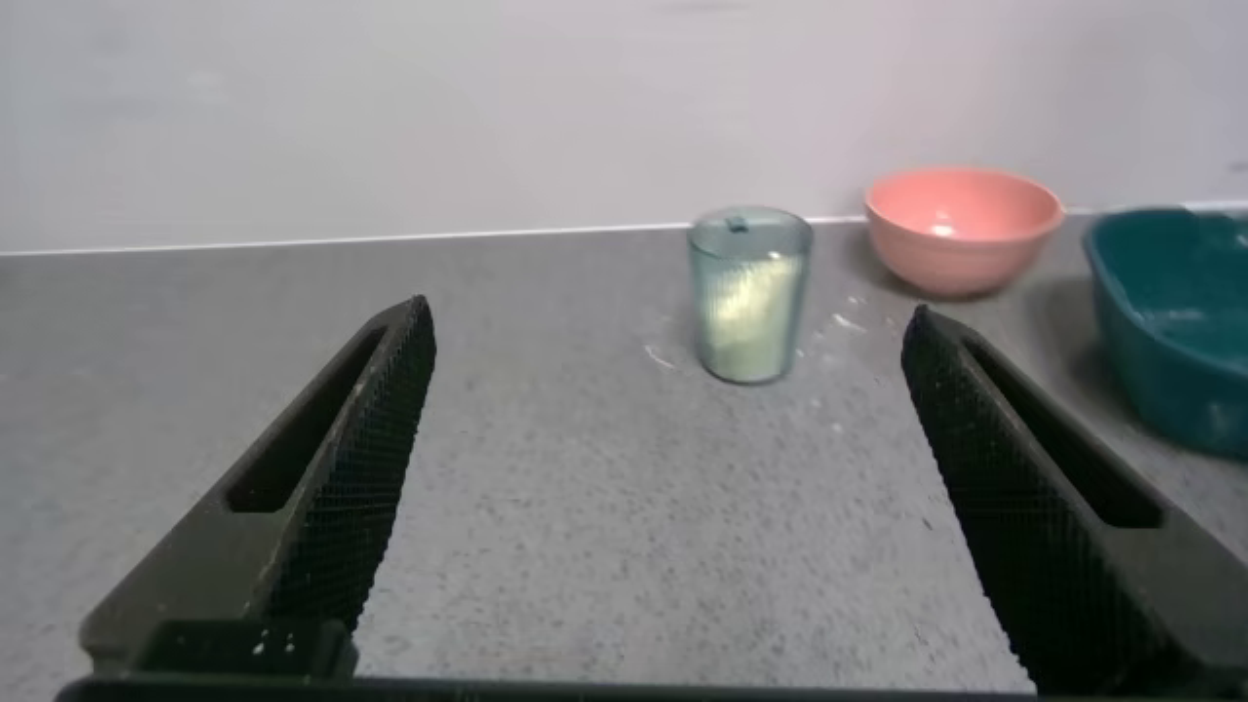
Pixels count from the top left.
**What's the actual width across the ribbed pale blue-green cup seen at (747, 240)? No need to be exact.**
0.07 m

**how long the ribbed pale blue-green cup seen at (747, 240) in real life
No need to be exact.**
0.13 m

